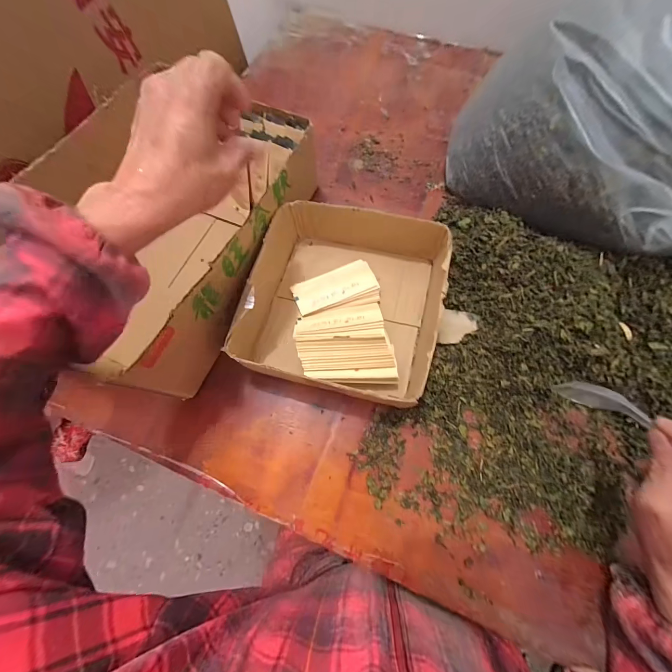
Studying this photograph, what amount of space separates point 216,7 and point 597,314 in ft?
2.697

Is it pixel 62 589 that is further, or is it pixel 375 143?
pixel 375 143

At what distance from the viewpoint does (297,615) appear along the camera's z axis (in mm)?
263

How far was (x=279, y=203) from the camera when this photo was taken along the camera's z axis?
0.372 meters

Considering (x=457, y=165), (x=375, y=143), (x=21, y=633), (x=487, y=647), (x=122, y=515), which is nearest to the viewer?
(x=21, y=633)

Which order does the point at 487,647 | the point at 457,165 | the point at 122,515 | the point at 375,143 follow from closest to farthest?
the point at 487,647
the point at 457,165
the point at 375,143
the point at 122,515

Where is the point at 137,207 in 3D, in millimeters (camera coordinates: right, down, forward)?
(-136, -88, 197)

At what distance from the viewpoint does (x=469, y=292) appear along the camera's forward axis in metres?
0.371

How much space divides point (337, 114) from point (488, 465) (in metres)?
0.621

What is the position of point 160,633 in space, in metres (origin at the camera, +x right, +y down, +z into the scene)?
(-0.125, 0.213, 0.207)

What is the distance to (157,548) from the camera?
101.9 centimetres

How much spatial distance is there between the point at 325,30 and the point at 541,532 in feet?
3.066

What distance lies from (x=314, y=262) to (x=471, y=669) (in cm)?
45.6

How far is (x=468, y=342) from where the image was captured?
351 mm

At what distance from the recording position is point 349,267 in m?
0.407

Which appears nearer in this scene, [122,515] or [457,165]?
[457,165]

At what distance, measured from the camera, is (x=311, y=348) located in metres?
0.356

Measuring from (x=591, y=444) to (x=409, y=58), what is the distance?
73.2 cm

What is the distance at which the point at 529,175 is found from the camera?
0.355m

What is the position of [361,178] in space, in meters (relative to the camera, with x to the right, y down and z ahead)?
(0.042, -0.265, 0.485)

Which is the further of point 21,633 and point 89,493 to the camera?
point 89,493

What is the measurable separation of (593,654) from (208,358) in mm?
512

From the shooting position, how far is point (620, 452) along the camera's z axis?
1.109ft
